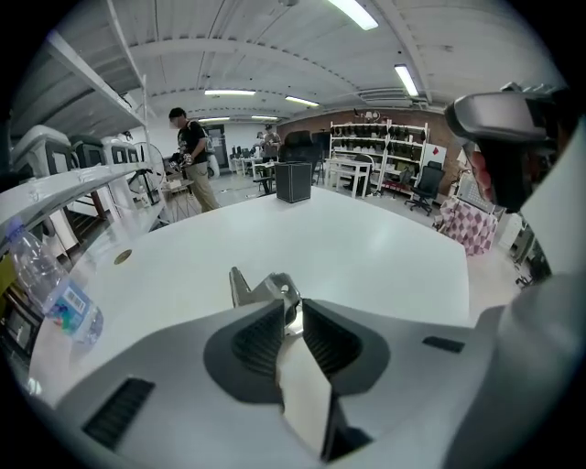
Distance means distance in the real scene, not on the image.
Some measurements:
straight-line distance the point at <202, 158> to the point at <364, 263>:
221.3 centimeters
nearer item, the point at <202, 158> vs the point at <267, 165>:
The point at <202, 158>
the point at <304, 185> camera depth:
43.1 centimeters
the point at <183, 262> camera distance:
21.9 centimeters
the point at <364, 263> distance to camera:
21.4 centimeters
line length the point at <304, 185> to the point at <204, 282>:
37.9 centimeters
